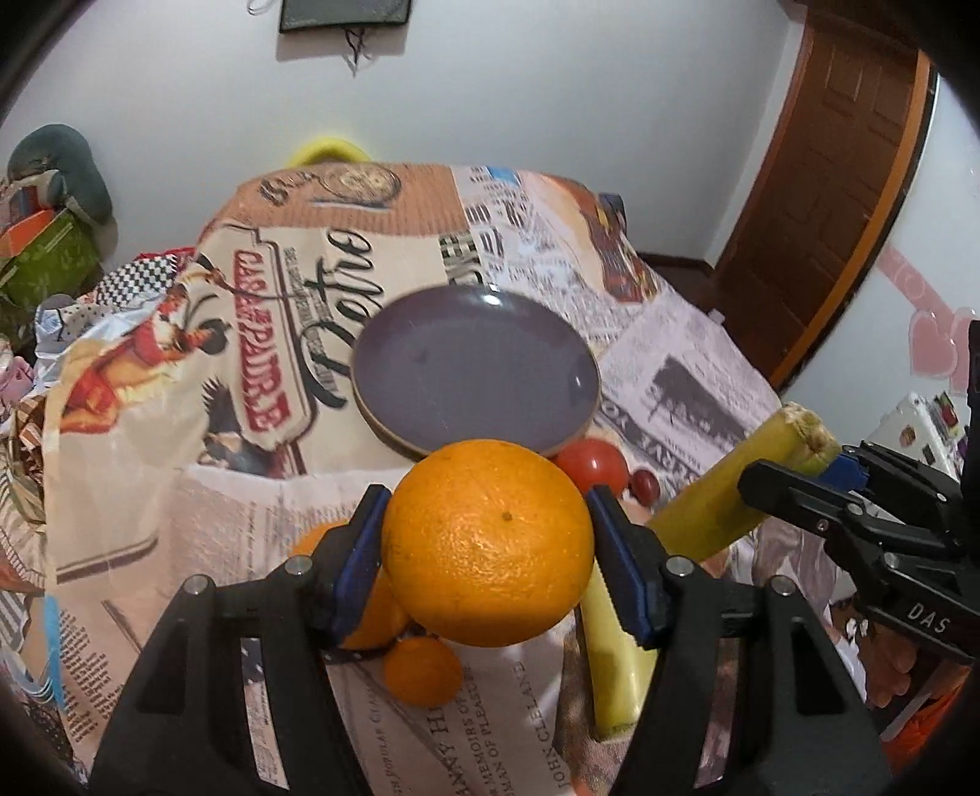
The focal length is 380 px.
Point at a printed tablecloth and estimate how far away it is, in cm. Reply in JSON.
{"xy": [184, 490], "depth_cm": 17.7}
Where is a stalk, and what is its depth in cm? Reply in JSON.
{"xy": [729, 491], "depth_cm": 12.5}
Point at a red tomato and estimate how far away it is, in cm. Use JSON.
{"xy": [591, 469], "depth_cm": 21.5}
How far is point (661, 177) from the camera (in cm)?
145.1
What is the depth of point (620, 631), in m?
0.153
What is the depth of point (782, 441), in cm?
10.7
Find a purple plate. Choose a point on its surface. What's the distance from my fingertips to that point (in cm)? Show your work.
Where the fingertips would meet: at (490, 493), depth ≈ 13.1 cm
Purple plate: at (475, 374), depth ≈ 29.5 cm
Ahead = object depth − fingertip depth = 29.5 − 13.1 = 16.4 cm
Right of the fingertips ≈ -1.2 cm
Down from the fingertips ≈ -5.1 cm
Total distance = √(ahead² + right² + down²) = √(16.4² + (-1.2)² + (-5.1)²) = 17.2 cm
